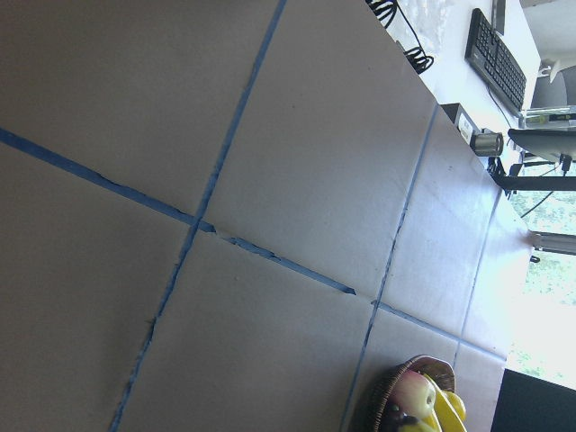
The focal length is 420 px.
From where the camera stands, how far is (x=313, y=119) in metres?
0.558

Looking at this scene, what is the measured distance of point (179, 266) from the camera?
0.434m

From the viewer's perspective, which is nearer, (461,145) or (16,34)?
(16,34)

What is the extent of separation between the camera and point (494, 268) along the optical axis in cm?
110.1

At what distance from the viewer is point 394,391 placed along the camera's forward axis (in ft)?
2.325

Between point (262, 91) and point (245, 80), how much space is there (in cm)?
2.7

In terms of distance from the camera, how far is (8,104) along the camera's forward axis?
0.317 metres

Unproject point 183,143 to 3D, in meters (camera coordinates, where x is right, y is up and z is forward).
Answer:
(-0.107, 0.076, 0.425)

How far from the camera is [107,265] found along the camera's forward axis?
1.251 ft

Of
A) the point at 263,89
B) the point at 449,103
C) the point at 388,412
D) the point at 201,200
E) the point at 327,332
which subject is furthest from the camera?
the point at 449,103

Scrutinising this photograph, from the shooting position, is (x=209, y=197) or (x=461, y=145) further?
(x=461, y=145)

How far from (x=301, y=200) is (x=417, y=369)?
1.455 ft

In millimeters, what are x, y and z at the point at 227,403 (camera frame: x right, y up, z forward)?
(-73, -220, 496)

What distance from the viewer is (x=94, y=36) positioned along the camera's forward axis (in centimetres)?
35.7

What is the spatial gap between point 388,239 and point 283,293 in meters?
0.253

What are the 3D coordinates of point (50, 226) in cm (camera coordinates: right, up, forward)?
(-19.6, -0.7, 34.5)

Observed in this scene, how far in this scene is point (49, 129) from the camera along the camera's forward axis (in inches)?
13.33

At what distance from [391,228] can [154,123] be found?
0.455m

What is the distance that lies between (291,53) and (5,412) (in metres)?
0.466

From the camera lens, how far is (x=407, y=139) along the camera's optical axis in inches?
28.74

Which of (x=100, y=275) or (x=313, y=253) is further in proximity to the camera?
(x=313, y=253)

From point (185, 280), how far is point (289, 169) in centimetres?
19.2

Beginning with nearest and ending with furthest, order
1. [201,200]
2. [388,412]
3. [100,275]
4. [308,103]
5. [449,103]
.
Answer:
[100,275] → [201,200] → [308,103] → [388,412] → [449,103]
